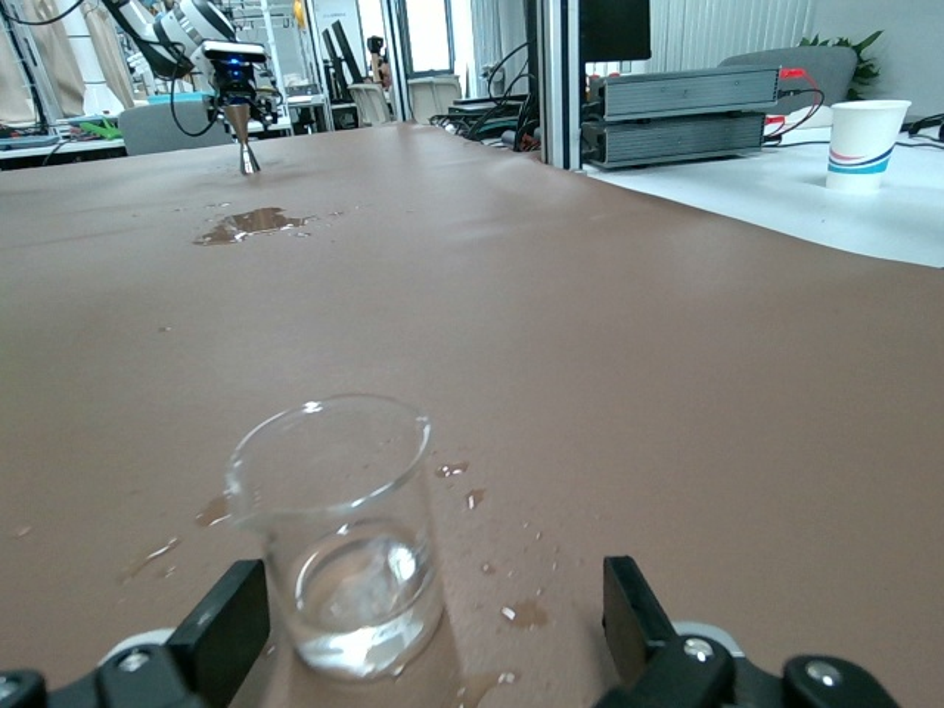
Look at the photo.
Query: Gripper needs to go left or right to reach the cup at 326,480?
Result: left
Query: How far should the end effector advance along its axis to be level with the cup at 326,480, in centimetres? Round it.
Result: 6
